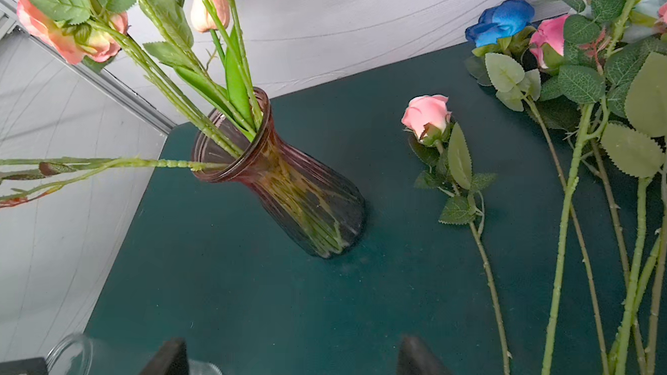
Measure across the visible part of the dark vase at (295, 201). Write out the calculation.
Real size ≈ 21.9 cm
Opposite edges: (210, 114), (344, 251)
Size in the image = √((344 − 210)² + (251 − 114)²) = 192 px
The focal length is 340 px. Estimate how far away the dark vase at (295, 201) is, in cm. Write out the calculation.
Depth = focal length × real size ÷ size in the image = 340 × 21.9 ÷ 192 = 38.8 cm
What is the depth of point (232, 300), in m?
0.500
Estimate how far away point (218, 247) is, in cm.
57.2
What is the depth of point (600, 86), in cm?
30.7
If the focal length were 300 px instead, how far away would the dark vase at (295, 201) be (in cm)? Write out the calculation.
Depth = focal length × real size ÷ size in the image = 300 × 21.9 ÷ 192 = 34.2 cm
